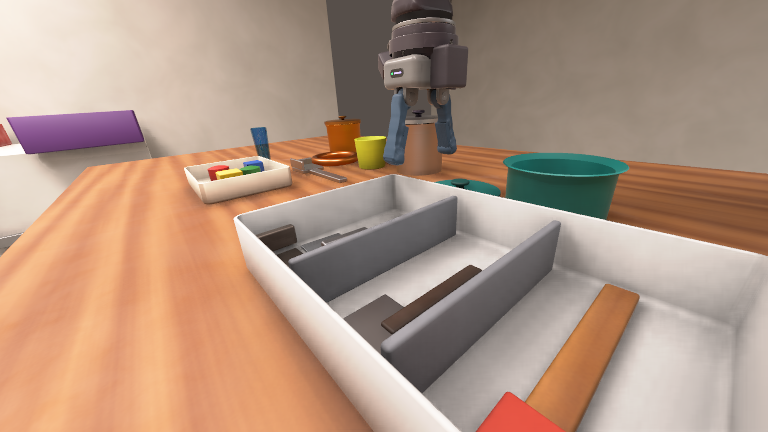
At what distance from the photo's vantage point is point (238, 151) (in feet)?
3.12

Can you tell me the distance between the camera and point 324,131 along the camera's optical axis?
280.9cm

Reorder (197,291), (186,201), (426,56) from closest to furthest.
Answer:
(197,291)
(426,56)
(186,201)

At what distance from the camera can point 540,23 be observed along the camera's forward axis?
258.1 cm

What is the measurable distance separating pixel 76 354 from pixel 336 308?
0.511 ft

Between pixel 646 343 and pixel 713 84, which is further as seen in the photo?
pixel 713 84

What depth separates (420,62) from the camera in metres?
0.26

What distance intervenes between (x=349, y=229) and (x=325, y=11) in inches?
114.87

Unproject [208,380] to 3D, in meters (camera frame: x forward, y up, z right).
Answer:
(0.149, -0.086, -0.092)

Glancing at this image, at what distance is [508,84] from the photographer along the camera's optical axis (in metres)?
2.95

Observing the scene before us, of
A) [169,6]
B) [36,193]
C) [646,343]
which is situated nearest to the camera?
[646,343]

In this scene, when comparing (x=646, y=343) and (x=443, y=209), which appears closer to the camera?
(x=646, y=343)

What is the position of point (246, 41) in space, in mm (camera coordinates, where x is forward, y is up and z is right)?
(2205, 1360, -1072)

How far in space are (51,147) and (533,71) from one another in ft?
11.06

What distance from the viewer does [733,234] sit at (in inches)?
10.18

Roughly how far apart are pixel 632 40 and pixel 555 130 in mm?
806

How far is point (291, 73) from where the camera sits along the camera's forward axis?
247.4 centimetres

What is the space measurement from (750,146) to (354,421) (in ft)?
10.01

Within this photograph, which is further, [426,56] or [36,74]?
[36,74]

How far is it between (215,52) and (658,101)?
334.7 centimetres

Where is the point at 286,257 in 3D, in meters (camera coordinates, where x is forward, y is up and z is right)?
(0.251, -0.037, -0.086)

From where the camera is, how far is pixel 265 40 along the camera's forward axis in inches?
89.95

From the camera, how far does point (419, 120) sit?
0.48m
